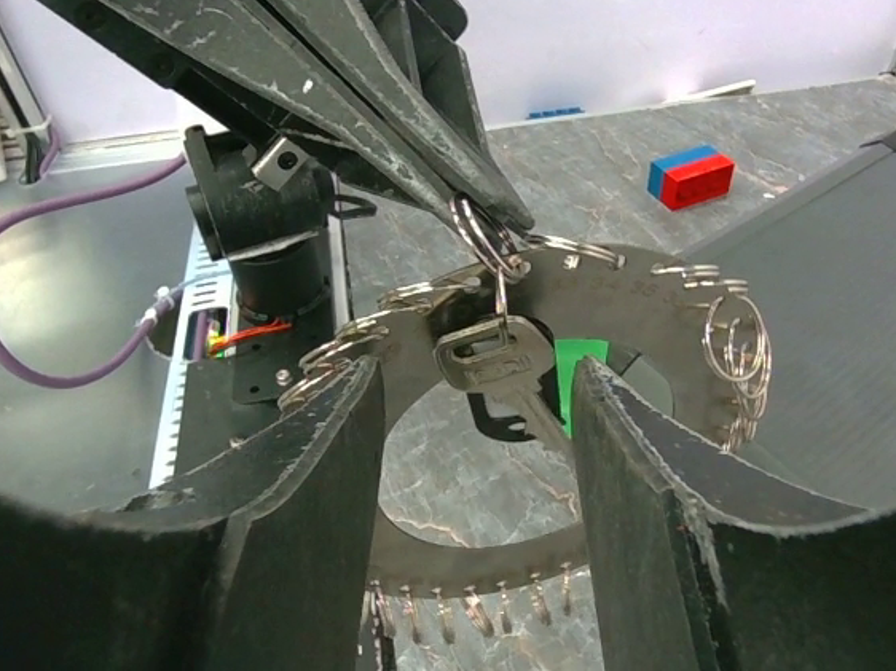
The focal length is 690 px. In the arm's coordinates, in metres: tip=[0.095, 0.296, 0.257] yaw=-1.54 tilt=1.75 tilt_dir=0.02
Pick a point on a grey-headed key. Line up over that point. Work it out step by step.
Grey-headed key: at (495, 368)
Going straight down, the gripper lands at: (486, 570)
Offset right in the image: about 0.004 m
Offset up in the image: about 0.008 m
Image right, in the arm's axes = (cos(yaw), sin(yaw)) = (cos(-1.54), sin(-1.54)) = (0.031, -1.000)
Image up, in the arm's axes = (-sin(yaw), cos(yaw)) = (1.000, 0.031)
Move = offset right * image right + offset up * image up = 0.004 * (0.031, -1.000) + 0.008 * (1.000, 0.031) = (0.008, -0.004) m
New position = tip + move = (0.095, 0.296) + (0.008, -0.004) = (0.103, 0.292) m
Distance to move = sqrt(0.008^2 + (-0.004)^2) = 0.009 m
Already lined up (within 0.02 m)? 0.009 < 0.02, so yes
